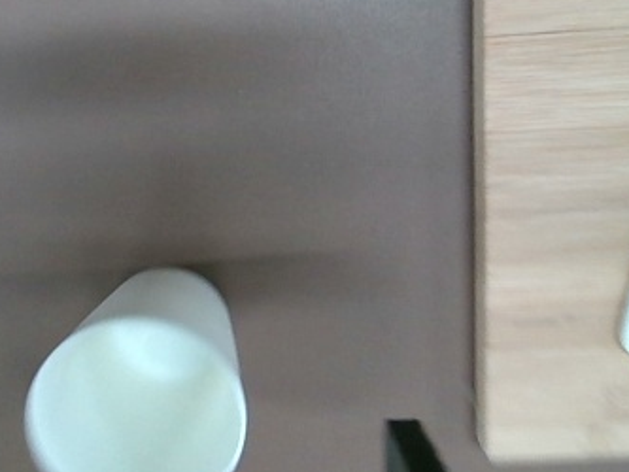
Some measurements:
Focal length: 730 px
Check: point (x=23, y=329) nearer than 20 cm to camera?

No

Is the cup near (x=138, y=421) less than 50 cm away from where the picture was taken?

Yes

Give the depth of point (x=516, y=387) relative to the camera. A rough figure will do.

33 cm

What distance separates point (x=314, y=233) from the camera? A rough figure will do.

32 cm

